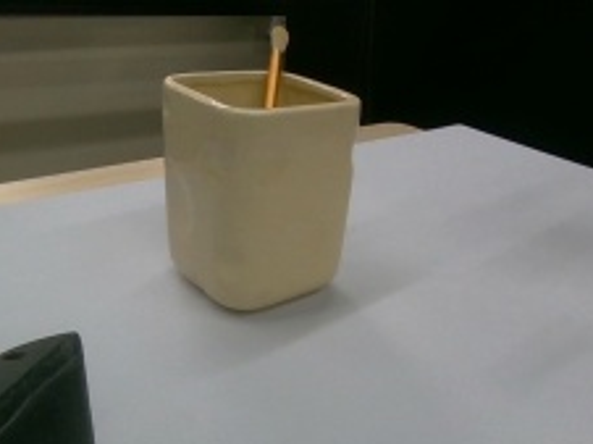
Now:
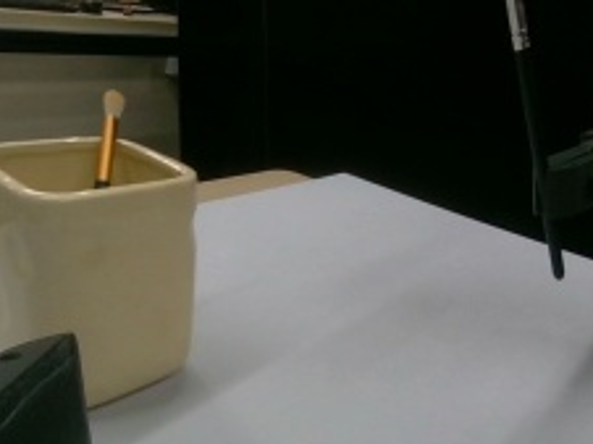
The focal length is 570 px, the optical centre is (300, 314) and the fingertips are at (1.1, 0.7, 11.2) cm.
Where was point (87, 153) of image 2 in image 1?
[254, 85]
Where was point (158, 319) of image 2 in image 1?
[317, 234]
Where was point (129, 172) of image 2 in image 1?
[291, 102]
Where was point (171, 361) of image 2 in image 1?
[324, 276]
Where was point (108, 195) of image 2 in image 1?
[291, 113]
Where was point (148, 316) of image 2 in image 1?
[309, 230]
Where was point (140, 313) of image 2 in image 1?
[304, 227]
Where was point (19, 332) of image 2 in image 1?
[199, 242]
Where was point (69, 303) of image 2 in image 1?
[249, 212]
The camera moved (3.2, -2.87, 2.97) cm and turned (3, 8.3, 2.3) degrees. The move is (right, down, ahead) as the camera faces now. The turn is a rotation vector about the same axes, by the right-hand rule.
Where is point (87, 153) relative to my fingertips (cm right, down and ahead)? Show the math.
In image 1: (254, 85)
Lens distortion: small
Without the rotation = (254, 85) rotated by (-3, -8.3, -2.3) degrees = (162, 118)
Shift in x = 162 - 87 = 75 px
Pixels from centre = 162 - 300 = -138 px
Depth = (focal length × move right - pixels from centre × move ahead) / shift = (570 × 3.2 - (-138) × 2.97) / 75 = (1824 - (-409.86)) / 75 = 2233.86 / 75 = 29.8 cm
Right of the camera = (x - centre x) × depth / focal length = (87 - 300) × 29.8 / 570 = -11.1 cm
Down from the camera = (y - centre y) × depth / focal length = (153 - 314) × 29.8 / 570 = -8.4 cm
Offset = (right, down, depth) - fingertips = (-11.1, -8.4, 29.8) - (1.1, 0.7, 11.2) = (-12.2, -9.1, 18.6) cm
Between the fingers? no
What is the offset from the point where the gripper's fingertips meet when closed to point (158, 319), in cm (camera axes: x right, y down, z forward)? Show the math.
In image 1: (317, 234)
Lens distortion: small
Without the rotation = (317, 234) rotated by (-3, -8.3, -2.3) degrees = (232, 265)
Shift in x = 232 - 158 = 74 px
Pixels from centre = 232 - 300 = -68 px
Depth = (focal length × move right - pixels from centre × move ahead) / shift = (570 × 3.2 - (-68) × 2.97) / 74 = (1824 - (-201.96)) / 74 = 2025.96 / 74 = 27.4 cm
Right of the camera = (x - centre x) × depth / focal length = (158 - 300) × 27.4 / 570 = -6.8 cm
Down from the camera = (y - centre y) × depth / focal length = (319 - 314) × 27.4 / 570 = 0.2 cm
Offset = (right, down, depth) - fingertips = (-6.8, 0.2, 27.4) - (1.1, 0.7, 11.2) = (-7.9, -0.5, 16.2) cm
Between the fingers? no
